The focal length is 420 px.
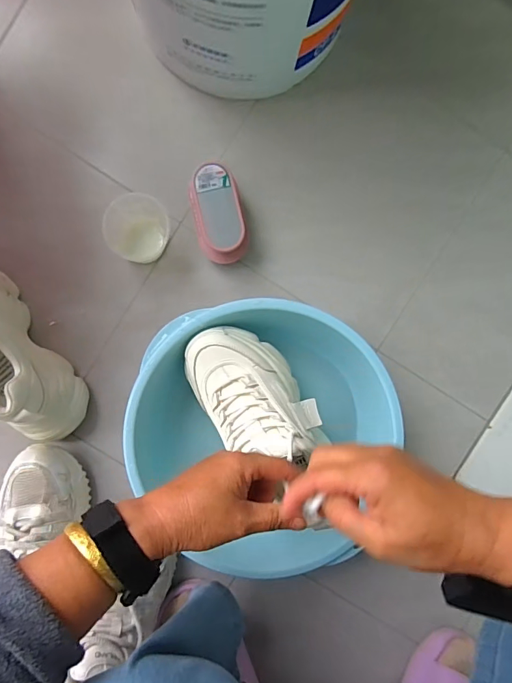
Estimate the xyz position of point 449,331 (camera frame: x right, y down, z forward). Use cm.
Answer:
(25.0, -0.9, 56.8)

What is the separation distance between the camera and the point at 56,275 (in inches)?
20.94

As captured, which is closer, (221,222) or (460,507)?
(460,507)

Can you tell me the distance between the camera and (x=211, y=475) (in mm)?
290

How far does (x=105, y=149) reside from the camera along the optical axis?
0.573m

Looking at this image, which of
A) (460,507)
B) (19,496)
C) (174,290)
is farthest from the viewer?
(174,290)

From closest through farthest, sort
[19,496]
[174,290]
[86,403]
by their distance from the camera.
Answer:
[19,496]
[86,403]
[174,290]

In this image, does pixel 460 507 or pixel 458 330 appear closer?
pixel 460 507

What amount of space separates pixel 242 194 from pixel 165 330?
0.224 metres

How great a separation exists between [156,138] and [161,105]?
41 millimetres

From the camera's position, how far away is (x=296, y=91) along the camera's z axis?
1.898 ft

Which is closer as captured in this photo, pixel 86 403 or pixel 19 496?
pixel 19 496

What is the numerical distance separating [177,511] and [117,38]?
1.964ft

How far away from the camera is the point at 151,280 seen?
545mm

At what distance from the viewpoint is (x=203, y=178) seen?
1.665ft

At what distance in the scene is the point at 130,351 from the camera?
0.534 metres

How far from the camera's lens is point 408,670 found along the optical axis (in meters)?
0.522

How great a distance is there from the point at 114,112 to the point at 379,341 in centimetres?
45.4

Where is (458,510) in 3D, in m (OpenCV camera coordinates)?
(0.117, 0.099, 0.240)

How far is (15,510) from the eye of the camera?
423 mm

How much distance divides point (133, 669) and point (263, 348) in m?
0.320

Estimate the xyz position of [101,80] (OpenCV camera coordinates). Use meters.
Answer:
(-0.200, -0.330, 0.578)

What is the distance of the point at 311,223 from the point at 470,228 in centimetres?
20.4
